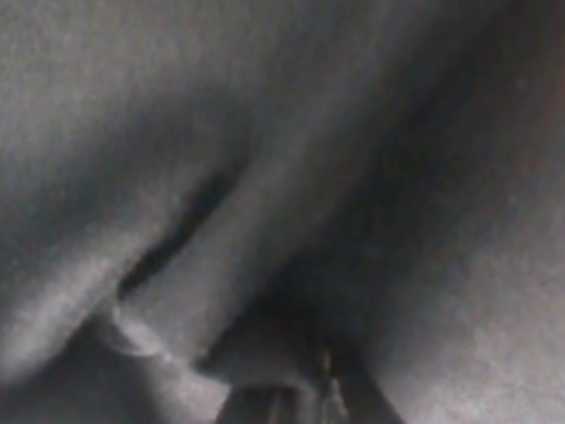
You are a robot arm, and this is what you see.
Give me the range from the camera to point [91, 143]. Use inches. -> 4.2 inches
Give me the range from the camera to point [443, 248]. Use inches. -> 4.4 inches
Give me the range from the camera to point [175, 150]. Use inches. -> 4.2 inches
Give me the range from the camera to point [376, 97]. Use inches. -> 4.2 inches
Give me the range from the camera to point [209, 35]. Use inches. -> 4.1 inches
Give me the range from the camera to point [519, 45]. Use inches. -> 4.1 inches
